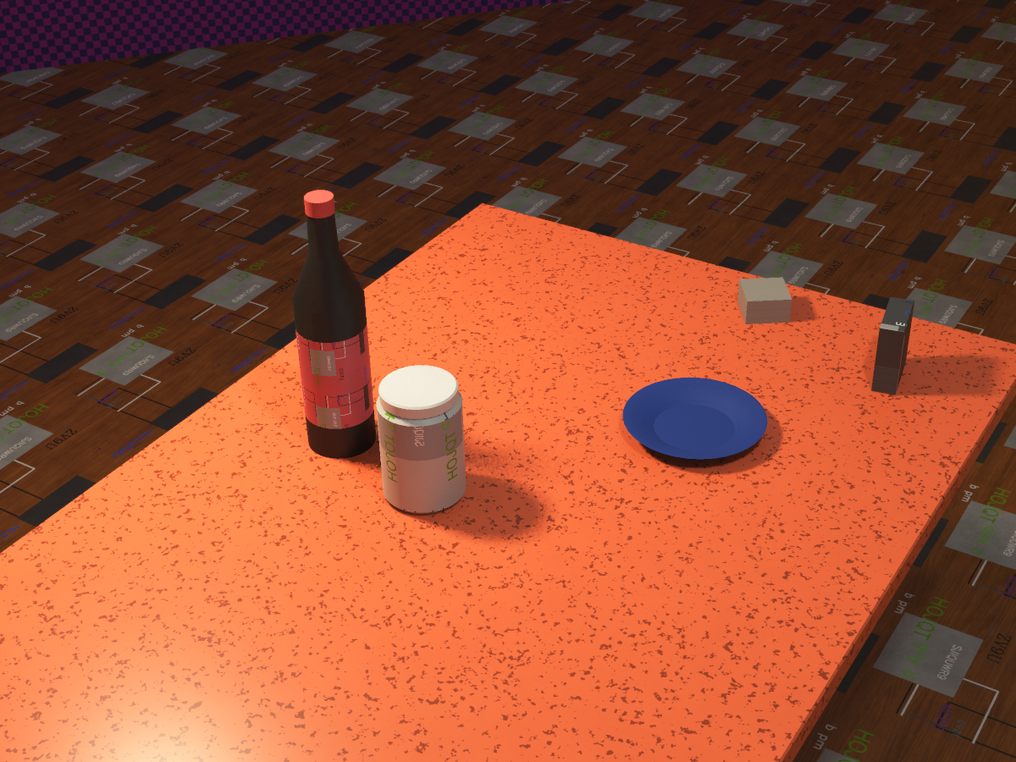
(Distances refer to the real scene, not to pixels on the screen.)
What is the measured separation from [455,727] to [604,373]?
1.932 feet

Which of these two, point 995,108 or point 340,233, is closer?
point 340,233

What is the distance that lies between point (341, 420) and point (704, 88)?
120.28 inches

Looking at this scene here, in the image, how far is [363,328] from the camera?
5.291 ft

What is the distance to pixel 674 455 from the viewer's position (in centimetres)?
163.7

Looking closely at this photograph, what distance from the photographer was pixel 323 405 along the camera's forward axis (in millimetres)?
1638

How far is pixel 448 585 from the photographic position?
1.494 meters

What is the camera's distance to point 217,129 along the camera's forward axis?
428.5 cm

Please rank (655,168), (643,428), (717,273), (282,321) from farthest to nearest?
(655,168)
(282,321)
(717,273)
(643,428)

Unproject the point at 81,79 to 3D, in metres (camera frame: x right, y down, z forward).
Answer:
(-1.296, -0.917, 4.623)

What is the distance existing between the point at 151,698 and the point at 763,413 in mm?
733

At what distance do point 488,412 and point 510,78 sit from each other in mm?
2971

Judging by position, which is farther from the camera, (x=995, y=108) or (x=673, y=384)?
(x=995, y=108)

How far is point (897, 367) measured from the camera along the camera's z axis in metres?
1.736

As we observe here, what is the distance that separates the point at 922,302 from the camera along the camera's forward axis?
3.412 m

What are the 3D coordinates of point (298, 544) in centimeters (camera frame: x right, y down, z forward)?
(-21.4, 16.7, 155.2)

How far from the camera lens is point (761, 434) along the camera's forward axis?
5.465 feet
